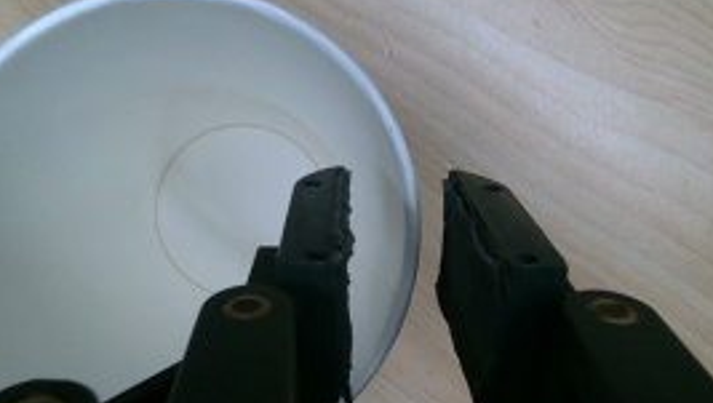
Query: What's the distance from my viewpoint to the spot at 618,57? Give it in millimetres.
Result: About 221 millimetres
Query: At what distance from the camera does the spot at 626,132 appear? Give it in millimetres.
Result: About 222 millimetres
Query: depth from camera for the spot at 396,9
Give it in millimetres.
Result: About 215 millimetres
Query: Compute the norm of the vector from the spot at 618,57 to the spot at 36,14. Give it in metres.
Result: About 0.216 metres
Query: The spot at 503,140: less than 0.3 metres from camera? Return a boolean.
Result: True
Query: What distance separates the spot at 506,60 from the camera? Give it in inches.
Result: About 8.6 inches
